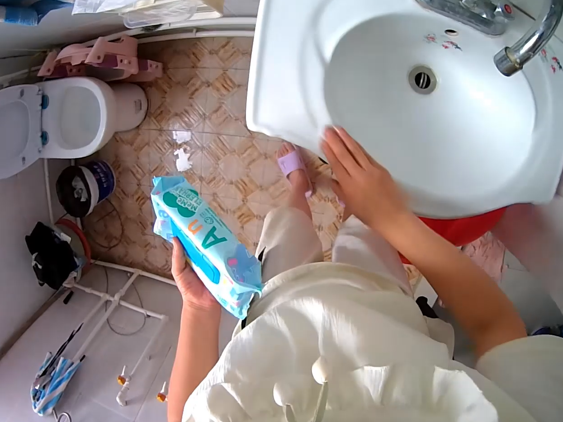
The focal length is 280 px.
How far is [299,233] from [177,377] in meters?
0.489

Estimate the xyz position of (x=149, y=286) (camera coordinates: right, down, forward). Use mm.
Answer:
(-775, 429, 1456)

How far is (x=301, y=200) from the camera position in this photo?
1060mm

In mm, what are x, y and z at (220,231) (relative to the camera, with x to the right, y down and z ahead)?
(-67, 22, 303)

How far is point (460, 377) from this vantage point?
0.476 ft

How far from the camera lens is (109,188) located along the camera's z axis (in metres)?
1.290

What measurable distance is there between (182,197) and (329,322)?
21.5cm

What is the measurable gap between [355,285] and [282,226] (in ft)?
1.314

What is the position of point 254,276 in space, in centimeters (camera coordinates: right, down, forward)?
(-3.1, 7.4, 30.9)

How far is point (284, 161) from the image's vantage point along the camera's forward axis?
1.143 metres

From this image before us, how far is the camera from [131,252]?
152.4 cm

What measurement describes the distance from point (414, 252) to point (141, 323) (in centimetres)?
135.7

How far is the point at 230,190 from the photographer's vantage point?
1.303 meters

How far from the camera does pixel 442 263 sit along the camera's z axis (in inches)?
13.10

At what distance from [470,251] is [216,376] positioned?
1528mm

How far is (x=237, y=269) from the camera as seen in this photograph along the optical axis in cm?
29.9

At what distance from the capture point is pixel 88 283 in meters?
1.343
